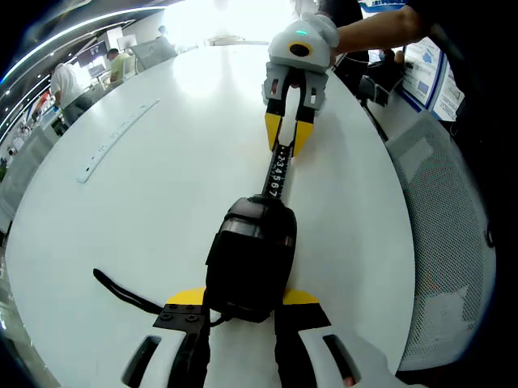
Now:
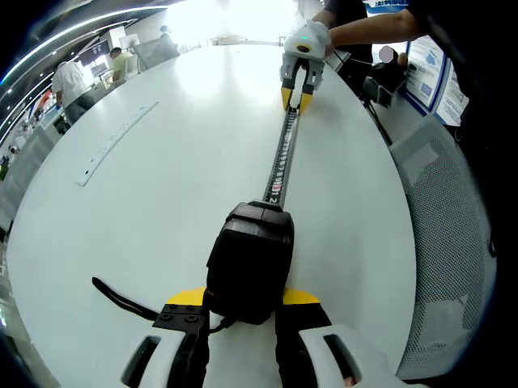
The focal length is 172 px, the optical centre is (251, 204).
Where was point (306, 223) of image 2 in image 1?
[302, 216]
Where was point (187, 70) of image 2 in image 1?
[185, 71]
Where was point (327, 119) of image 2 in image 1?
[322, 118]
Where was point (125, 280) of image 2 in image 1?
[125, 273]
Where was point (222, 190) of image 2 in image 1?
[221, 185]
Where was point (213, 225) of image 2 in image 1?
[212, 218]
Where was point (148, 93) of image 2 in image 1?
[147, 93]
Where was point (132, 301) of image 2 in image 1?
[132, 293]
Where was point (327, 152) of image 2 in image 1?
[322, 149]
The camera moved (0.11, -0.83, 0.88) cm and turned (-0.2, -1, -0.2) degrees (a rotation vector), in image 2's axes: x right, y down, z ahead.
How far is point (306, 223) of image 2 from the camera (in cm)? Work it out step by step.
Same point in image 1: (302, 216)
Lens distortion: small
Without the rotation = (302, 216) rotated by (0.2, 1, 0.2) degrees = (305, 216)
Parallax in y = 216 - 223 = -7 px, too small to triangulate
Depth by eye: about 18.1 cm
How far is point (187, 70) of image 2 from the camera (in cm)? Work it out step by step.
Same point in image 1: (185, 71)
Lens distortion: too large to triangulate
Depth by eye: about 56.9 cm
